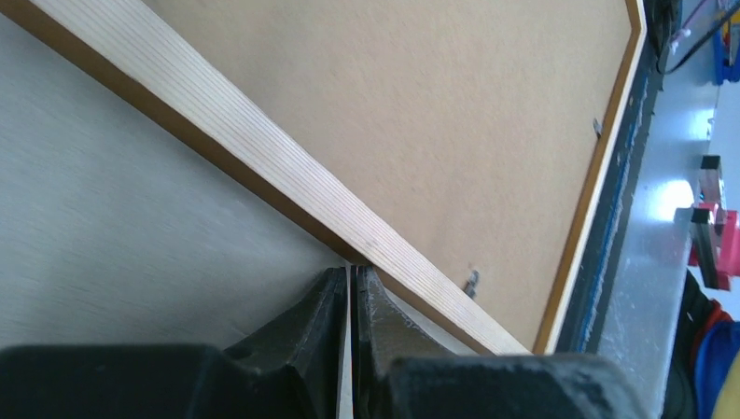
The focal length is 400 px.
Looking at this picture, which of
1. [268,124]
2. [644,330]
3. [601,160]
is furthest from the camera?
[644,330]

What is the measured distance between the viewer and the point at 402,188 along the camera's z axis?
0.170 m

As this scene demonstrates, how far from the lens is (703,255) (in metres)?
0.820

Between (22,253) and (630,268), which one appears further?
(630,268)

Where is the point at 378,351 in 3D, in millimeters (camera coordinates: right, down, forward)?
(2, 26, 74)

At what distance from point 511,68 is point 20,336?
0.233 m

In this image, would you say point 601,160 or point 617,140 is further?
point 617,140

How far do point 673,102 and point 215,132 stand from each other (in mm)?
628

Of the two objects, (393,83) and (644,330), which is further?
(644,330)

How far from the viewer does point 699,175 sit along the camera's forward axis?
759mm

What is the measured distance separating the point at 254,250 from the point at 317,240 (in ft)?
0.080

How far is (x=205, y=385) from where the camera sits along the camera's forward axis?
0.119 ft

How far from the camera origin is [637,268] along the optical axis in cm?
47.1

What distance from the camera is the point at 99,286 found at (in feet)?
0.322

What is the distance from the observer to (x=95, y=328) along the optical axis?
0.099m

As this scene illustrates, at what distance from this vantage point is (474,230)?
0.211 m

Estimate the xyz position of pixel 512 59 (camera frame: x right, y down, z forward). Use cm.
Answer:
(8.0, -8.4, 22.4)

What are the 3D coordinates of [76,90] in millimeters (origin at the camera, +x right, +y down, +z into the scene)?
(-67, -27, 91)

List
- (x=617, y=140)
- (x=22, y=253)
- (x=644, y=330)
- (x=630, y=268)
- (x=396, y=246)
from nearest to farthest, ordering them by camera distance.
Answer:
(x=22, y=253) < (x=396, y=246) < (x=617, y=140) < (x=630, y=268) < (x=644, y=330)

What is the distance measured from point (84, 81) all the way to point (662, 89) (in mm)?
582

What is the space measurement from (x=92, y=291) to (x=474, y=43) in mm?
185

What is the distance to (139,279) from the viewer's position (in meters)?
0.104

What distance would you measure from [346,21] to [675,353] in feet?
3.708
